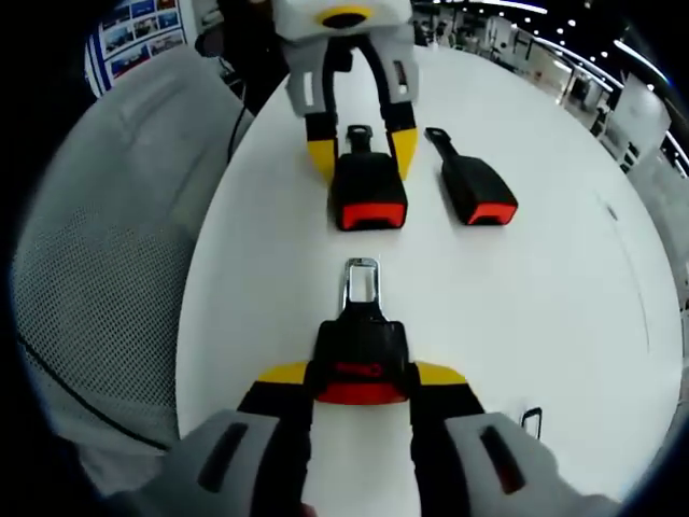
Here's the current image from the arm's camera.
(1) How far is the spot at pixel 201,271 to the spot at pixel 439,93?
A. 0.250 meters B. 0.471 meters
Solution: B
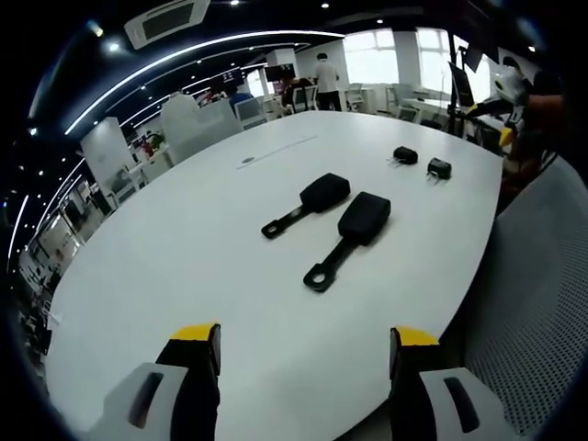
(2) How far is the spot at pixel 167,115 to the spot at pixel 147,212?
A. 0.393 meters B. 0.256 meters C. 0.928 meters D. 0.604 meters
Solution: C
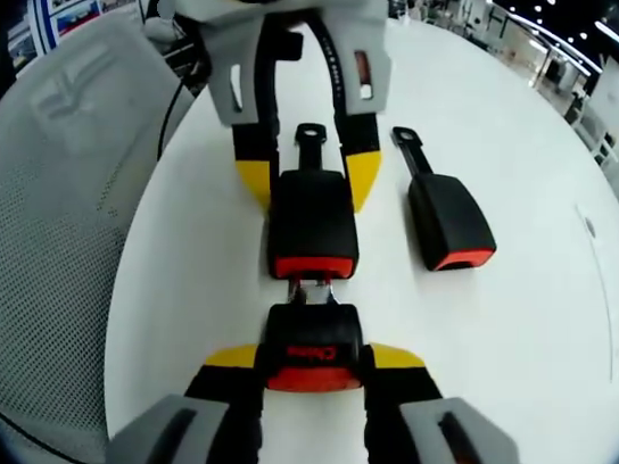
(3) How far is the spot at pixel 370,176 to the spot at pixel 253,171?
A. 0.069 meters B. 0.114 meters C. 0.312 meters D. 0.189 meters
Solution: A
